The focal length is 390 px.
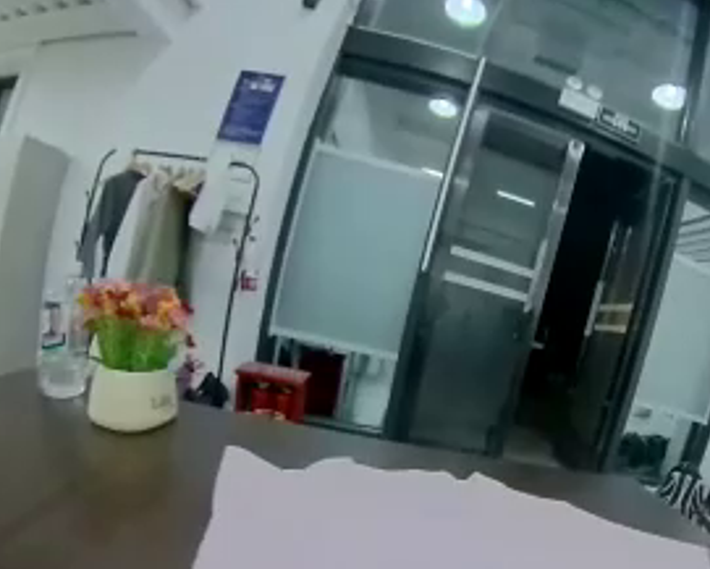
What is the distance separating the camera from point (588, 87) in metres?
2.421

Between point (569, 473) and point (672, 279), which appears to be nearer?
point (569, 473)

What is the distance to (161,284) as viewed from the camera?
6.891 feet

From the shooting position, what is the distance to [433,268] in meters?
2.569

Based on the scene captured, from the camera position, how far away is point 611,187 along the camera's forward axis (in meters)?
2.587

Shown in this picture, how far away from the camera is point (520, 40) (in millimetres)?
2674

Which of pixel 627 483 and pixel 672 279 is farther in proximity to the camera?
pixel 672 279

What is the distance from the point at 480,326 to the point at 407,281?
1.833 ft

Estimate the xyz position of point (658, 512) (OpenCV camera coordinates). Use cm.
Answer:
(47.1, 35.6, 43.1)

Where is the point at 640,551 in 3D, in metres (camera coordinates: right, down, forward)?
(0.306, 0.297, 0.295)

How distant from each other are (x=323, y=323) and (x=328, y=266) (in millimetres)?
371

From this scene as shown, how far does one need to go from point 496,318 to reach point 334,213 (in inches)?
49.39

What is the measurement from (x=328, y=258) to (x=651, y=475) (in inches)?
118.09

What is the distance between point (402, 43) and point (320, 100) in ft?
2.122

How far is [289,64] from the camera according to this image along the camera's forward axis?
8.139 ft

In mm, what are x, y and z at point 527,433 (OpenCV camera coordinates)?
(1317, 1155, 2747)

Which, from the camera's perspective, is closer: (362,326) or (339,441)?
(339,441)

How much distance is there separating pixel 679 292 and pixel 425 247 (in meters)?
1.939

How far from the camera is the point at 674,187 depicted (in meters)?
2.314

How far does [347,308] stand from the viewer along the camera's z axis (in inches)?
105.30

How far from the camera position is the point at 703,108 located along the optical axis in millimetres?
2359
